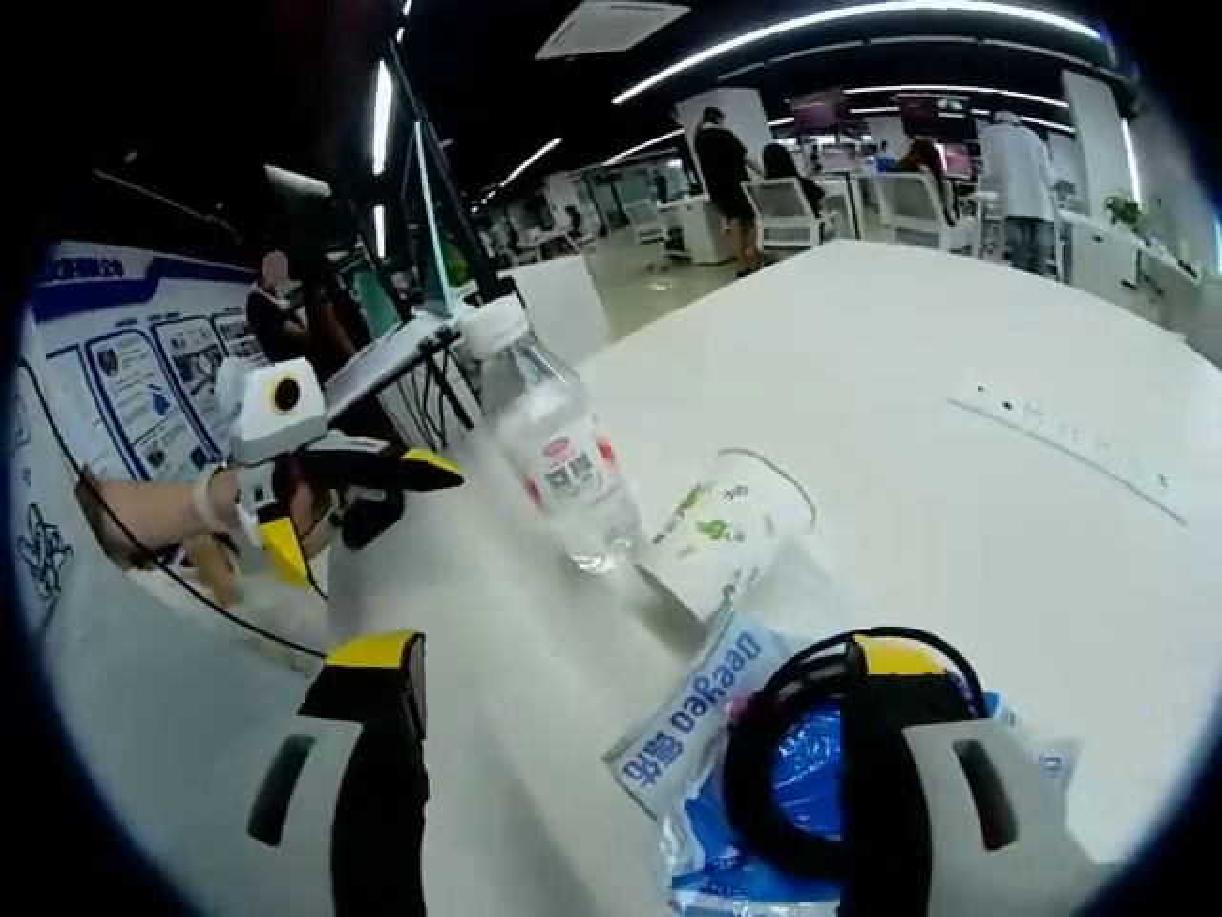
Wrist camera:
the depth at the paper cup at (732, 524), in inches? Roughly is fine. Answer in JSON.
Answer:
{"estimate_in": 7}
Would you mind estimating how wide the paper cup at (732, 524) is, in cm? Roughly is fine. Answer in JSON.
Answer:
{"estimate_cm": 6}
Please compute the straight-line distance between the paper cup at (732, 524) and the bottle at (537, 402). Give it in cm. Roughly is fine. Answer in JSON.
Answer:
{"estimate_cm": 11}
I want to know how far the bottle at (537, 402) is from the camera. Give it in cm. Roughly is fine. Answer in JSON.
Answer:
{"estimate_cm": 19}
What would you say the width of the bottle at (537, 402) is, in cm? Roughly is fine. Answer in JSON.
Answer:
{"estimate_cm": 5}
